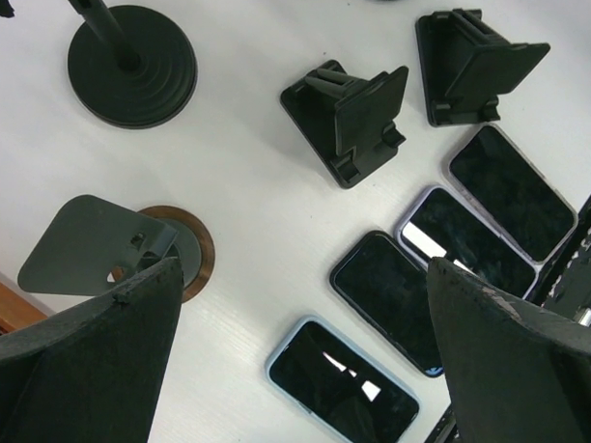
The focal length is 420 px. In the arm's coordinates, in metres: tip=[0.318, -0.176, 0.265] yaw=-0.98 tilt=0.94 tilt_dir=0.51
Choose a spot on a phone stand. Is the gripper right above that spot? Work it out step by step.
Phone stand: at (343, 107)
Going straight down, the gripper lands at: (277, 247)
Offset right in the image ~ 0.044 m
Offset up in the image ~ 0.102 m
Image right, in the arm's axes = (cos(yaw), sin(yaw)) = (cos(-0.98), sin(-0.98)) = (0.557, -0.830)
Image up, in the arm's axes = (-sin(yaw), cos(yaw)) = (0.830, 0.557)
Move = offset right * image right + offset up * image up = 0.044 * (0.557, -0.830) + 0.102 * (0.830, 0.557) = (0.109, 0.020) m
New position = tip + move = (0.318, -0.176) + (0.109, 0.020) = (0.427, -0.156) m
Length of the move = sqrt(0.109**2 + 0.020**2) = 0.111 m
Lined up (within 0.02 m)? 0.111 >= 0.02, so no
